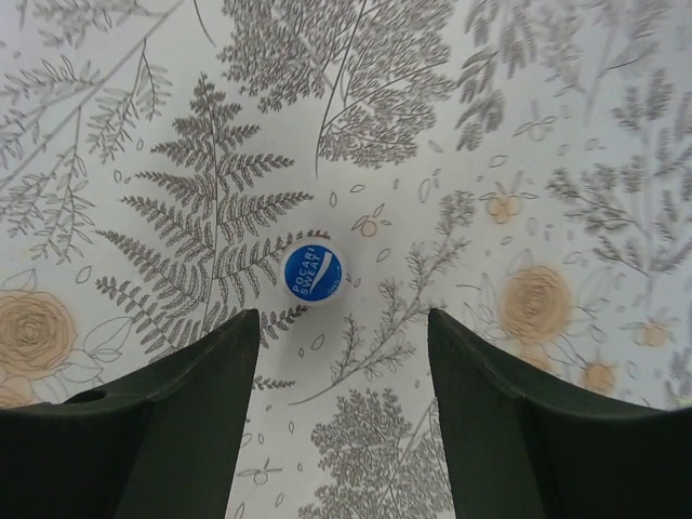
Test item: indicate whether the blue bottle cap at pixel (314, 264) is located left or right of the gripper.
Left.

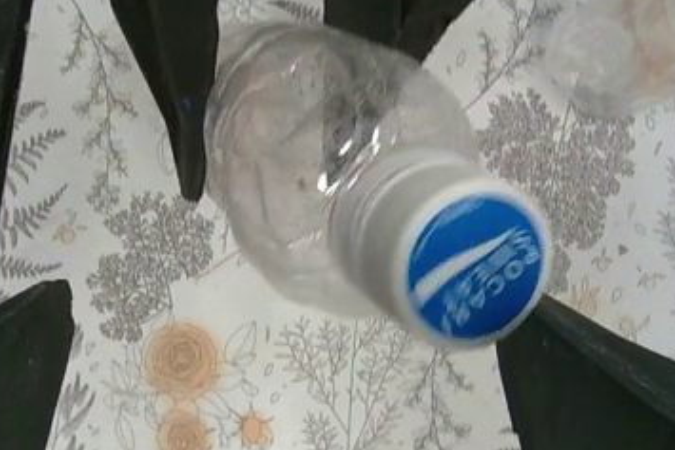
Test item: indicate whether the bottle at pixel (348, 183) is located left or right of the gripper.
Right.

